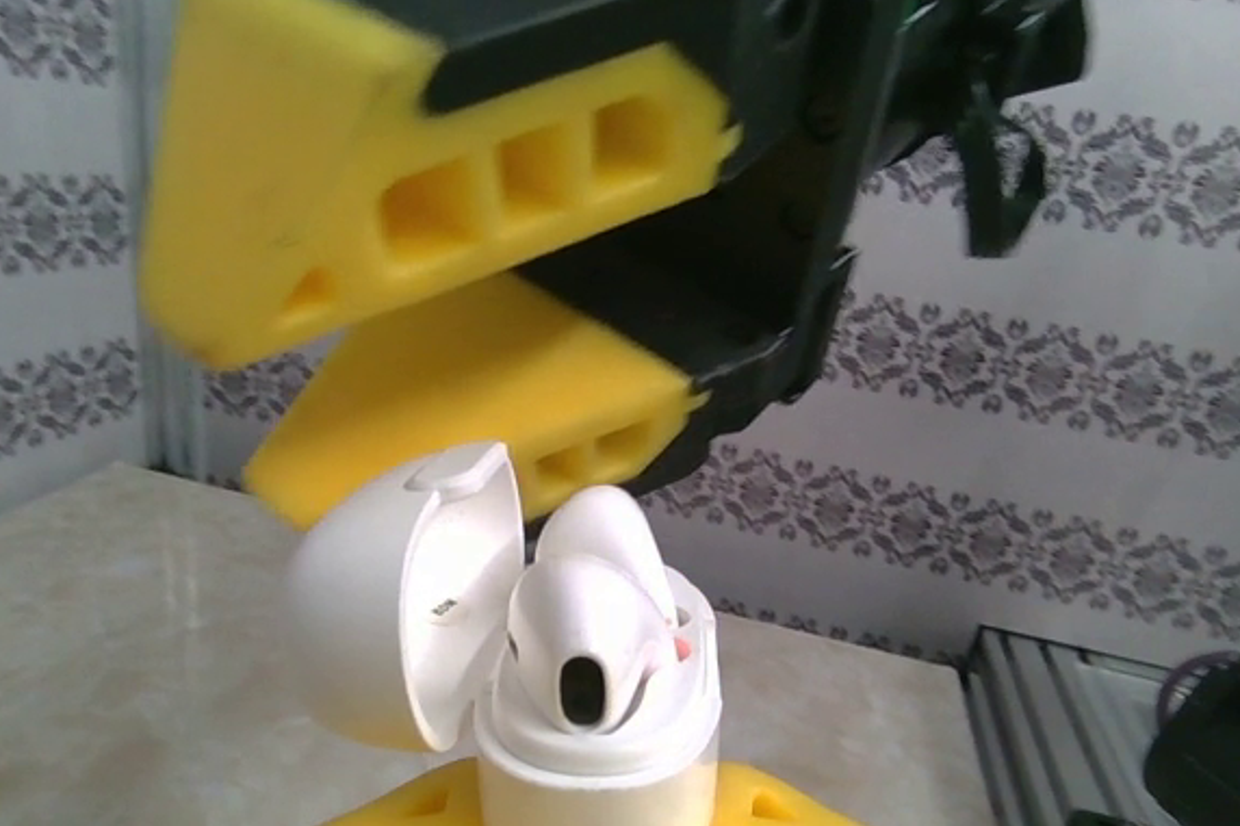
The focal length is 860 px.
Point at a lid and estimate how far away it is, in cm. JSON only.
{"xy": [399, 582], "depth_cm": 6.3}
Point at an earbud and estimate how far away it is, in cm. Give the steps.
Location: (588, 631)
Endpoints: (518, 582), (637, 692)
Apparent span = √((637 - 518)² + (692 - 582)²) = 162 px
Real span ≈ 1.3 cm
Distance from the camera = focal length × real span / apparent span = 860 × 1.3 / 162 = 6.9 cm
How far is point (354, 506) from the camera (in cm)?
7.0
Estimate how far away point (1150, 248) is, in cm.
55.3
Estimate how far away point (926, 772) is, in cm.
49.8
